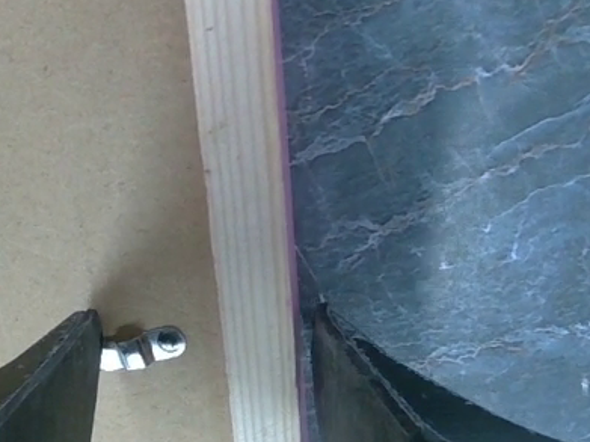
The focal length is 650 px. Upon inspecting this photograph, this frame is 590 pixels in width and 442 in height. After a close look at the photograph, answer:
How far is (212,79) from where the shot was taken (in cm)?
12.8

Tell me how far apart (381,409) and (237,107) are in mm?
66

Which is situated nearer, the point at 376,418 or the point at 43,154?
the point at 376,418

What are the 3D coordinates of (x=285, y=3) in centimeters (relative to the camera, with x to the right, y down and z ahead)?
(-0.2, -4.4, 13.5)

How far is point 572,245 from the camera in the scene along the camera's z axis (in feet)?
0.482

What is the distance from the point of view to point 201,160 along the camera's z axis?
142 millimetres

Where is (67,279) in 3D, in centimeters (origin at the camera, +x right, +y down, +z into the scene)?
(-5.6, 1.4, 15.4)

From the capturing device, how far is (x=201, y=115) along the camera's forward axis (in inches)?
5.15

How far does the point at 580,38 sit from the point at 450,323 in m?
0.064

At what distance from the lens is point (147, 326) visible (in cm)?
15.6

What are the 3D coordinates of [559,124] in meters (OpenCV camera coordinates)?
(0.052, -0.019, 0.140)

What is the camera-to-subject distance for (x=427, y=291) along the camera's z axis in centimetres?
15.1

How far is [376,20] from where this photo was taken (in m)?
0.135

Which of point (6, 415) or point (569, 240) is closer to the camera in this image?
point (6, 415)

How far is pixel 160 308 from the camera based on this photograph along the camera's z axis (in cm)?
15.4

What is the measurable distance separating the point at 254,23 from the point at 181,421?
0.099 meters

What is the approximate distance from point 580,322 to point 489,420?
7.5 centimetres

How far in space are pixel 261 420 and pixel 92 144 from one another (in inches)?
2.91

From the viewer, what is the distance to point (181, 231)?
148mm

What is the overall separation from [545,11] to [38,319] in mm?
132

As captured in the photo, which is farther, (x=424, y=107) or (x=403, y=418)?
(x=424, y=107)
